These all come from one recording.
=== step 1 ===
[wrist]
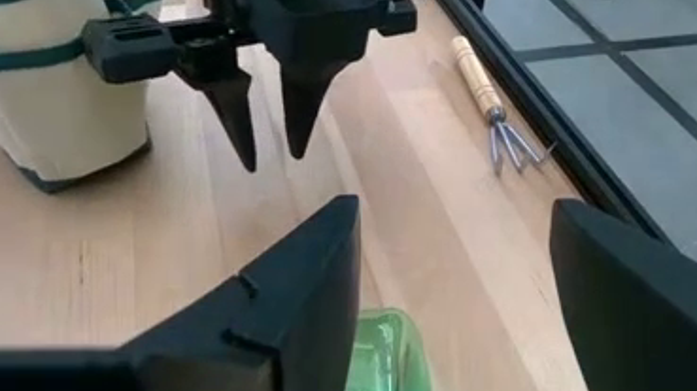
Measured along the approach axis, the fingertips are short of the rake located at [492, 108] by 355 millimetres.
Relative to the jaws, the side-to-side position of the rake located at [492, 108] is 56 millimetres to the right.
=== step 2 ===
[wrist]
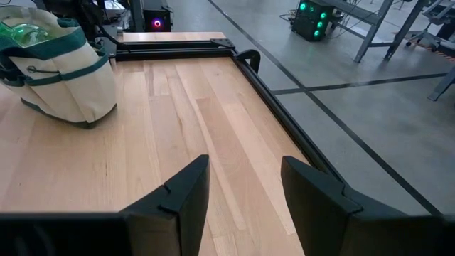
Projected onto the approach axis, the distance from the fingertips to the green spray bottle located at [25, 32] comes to 244 millimetres.
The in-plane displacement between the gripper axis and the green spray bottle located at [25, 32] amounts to 289 millimetres to the left and 66 millimetres up.
